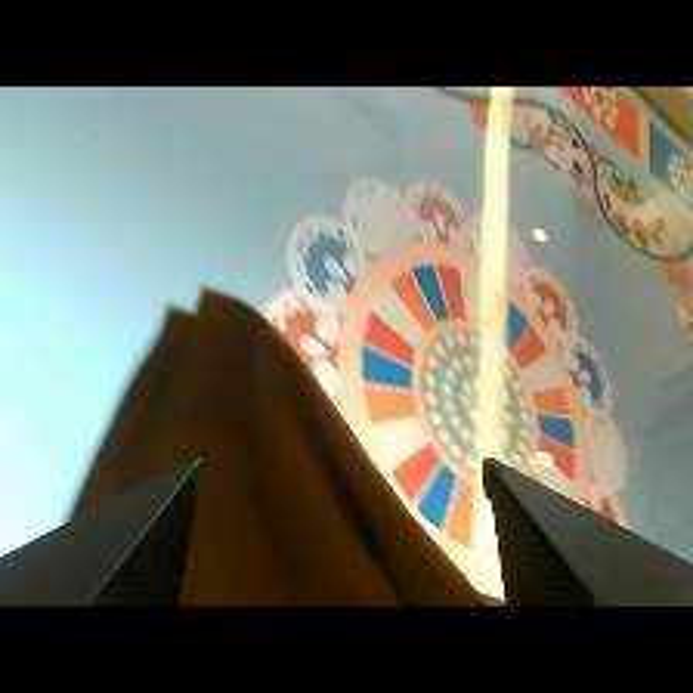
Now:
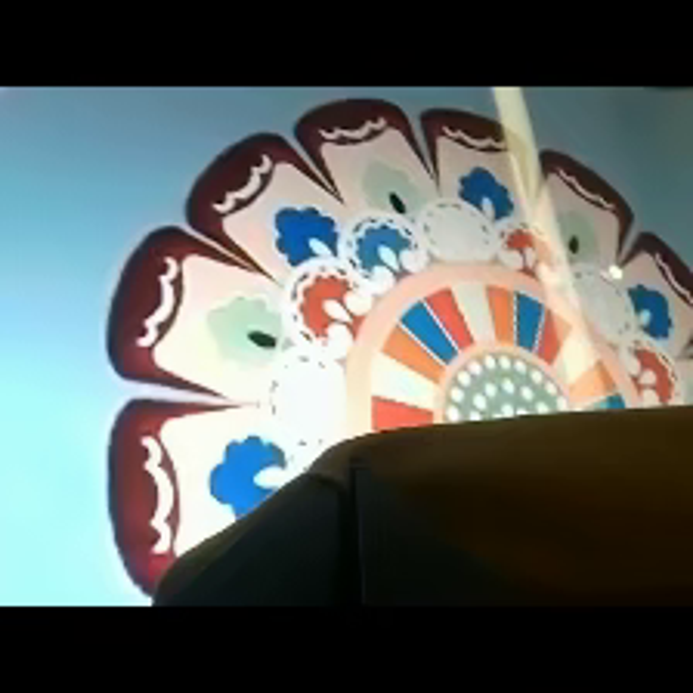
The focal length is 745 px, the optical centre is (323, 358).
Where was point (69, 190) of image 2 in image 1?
out of view
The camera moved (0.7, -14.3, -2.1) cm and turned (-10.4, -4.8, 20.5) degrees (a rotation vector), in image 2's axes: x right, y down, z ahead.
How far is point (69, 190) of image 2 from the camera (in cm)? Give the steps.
Match in image 1: out of view, so can't triangulate
Depth: about 39.5 cm
